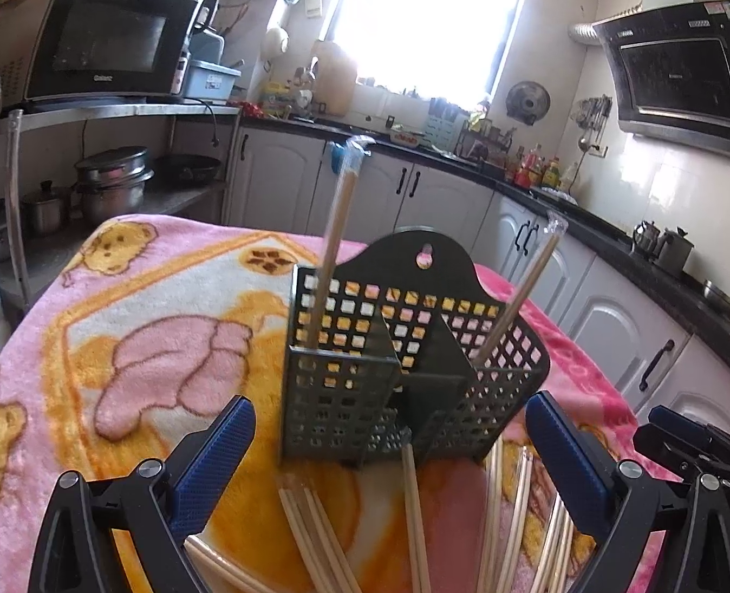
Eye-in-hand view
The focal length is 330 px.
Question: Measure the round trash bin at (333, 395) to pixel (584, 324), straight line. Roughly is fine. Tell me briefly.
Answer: I can't see the round trash bin here.

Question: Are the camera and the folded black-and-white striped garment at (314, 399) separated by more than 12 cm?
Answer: The camera can't see the folded black-and-white striped garment from here.

